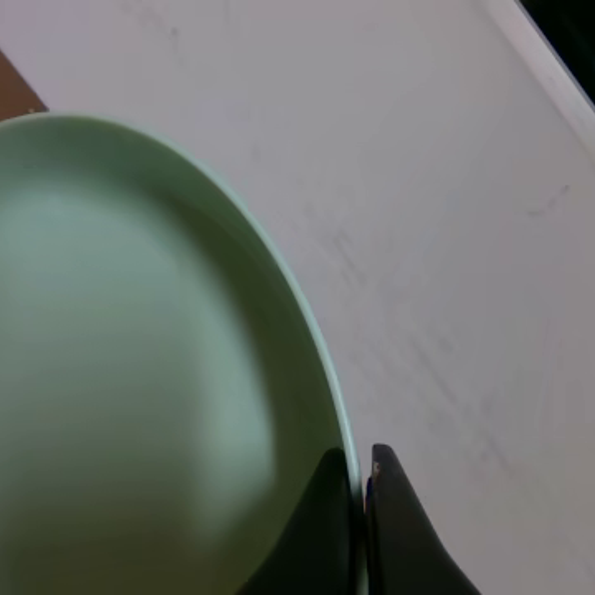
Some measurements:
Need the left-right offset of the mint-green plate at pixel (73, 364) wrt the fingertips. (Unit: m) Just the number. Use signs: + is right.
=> -0.072
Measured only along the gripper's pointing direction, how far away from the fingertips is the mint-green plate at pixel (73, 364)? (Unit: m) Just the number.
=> 0.047
